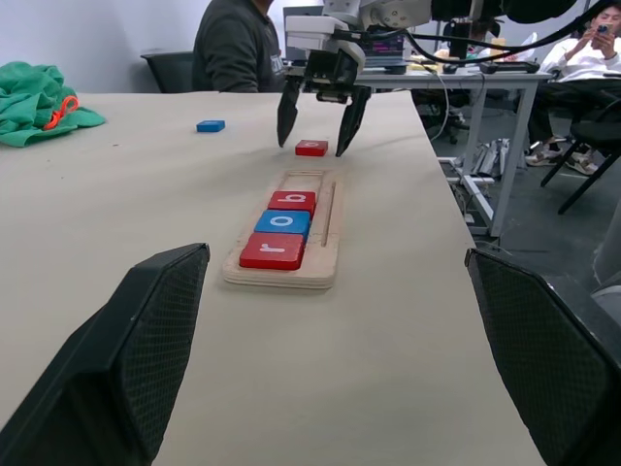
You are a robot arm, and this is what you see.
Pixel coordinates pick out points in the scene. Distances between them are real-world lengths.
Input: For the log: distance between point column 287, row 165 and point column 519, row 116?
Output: about 140.9 centimetres
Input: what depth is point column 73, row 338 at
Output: about 6.1 centimetres
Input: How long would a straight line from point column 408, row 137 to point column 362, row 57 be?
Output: about 12.1 centimetres
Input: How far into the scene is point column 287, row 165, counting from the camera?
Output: about 36.4 centimetres
